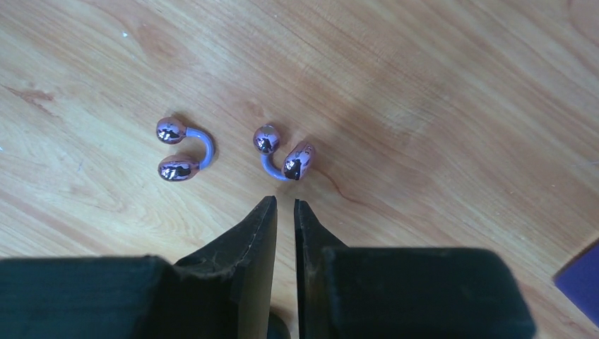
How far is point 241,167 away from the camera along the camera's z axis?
0.495ft

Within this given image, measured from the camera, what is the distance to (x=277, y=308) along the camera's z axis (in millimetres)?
192

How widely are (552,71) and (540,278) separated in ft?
0.354

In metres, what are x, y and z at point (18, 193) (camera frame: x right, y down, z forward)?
(-0.165, 0.015, 0.178)

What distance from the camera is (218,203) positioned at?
0.534 ft

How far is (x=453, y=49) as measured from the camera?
0.380 feet

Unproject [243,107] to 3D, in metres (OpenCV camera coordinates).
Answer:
(-0.024, -0.027, 0.137)

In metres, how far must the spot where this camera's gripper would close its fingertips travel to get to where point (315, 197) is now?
0.016

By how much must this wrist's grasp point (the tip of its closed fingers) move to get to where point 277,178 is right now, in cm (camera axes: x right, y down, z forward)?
(-0.3, -1.3, 0.0)

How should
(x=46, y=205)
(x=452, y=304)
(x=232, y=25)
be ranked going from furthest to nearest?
(x=46, y=205) → (x=232, y=25) → (x=452, y=304)

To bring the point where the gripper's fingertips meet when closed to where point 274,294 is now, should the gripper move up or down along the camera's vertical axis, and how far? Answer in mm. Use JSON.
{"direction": "down", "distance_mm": 61}

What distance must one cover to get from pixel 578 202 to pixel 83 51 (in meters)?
0.234

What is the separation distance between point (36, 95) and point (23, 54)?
0.019 meters

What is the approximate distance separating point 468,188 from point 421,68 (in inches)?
2.40

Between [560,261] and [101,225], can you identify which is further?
[101,225]

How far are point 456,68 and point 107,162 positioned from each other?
0.173 metres

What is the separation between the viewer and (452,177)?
0.139 meters

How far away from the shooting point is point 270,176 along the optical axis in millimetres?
151

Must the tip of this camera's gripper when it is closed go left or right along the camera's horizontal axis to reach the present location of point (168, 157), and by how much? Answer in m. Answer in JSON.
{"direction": "left", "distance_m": 0.056}

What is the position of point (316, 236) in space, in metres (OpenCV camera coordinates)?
(0.006, 0.021, 0.092)

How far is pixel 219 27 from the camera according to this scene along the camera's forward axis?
12.3 cm

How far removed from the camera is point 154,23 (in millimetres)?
126

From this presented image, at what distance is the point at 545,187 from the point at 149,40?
187 millimetres

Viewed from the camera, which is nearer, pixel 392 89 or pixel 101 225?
pixel 392 89

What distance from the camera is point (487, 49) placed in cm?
11.4

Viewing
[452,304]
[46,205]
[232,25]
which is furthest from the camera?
[46,205]

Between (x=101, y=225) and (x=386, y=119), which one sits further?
(x=101, y=225)
